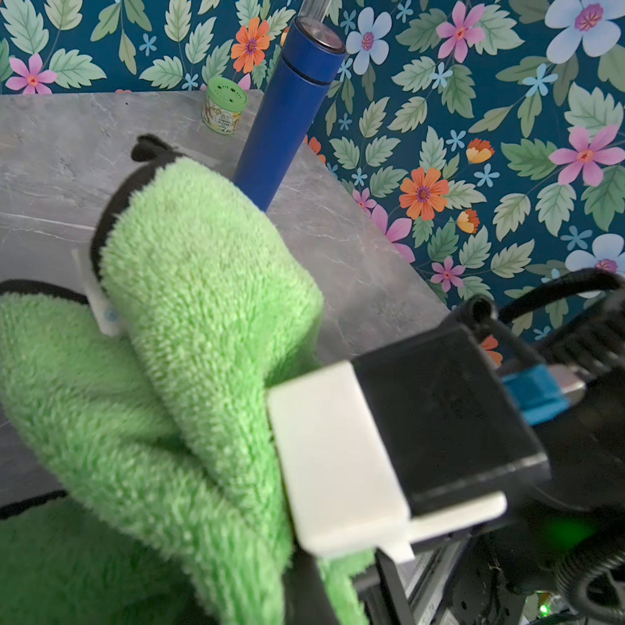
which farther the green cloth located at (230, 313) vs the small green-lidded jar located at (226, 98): small green-lidded jar
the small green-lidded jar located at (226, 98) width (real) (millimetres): 59
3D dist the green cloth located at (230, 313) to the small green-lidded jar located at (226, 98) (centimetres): 57.5
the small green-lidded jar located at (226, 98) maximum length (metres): 0.087
